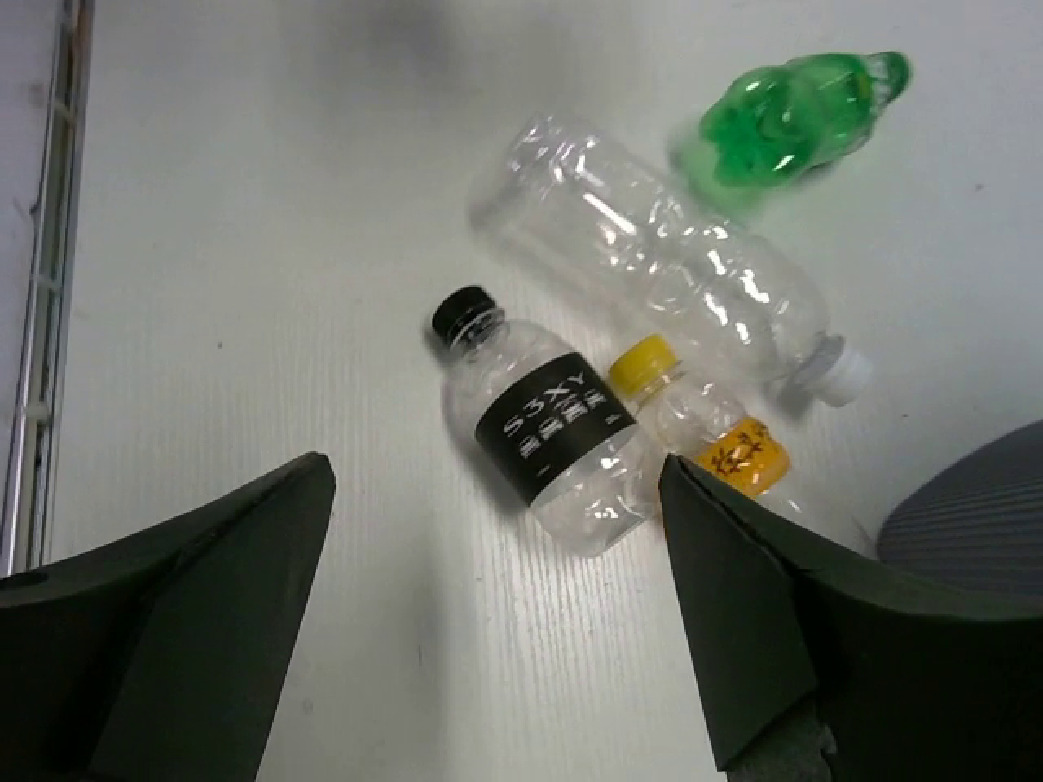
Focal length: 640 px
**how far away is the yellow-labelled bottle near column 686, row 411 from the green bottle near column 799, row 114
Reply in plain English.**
The straight-line distance between the green bottle near column 799, row 114 and the yellow-labelled bottle near column 686, row 411 is 16.9 cm.

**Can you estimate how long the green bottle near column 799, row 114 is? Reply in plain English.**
The length of the green bottle near column 799, row 114 is about 13.8 cm.

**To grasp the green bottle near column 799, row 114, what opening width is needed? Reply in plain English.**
From the image, the width of the green bottle near column 799, row 114 is estimated at 5.8 cm.

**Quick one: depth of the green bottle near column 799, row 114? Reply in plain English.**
The depth of the green bottle near column 799, row 114 is 33.0 cm.

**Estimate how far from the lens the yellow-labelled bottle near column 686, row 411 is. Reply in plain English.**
The depth of the yellow-labelled bottle near column 686, row 411 is 30.9 cm.

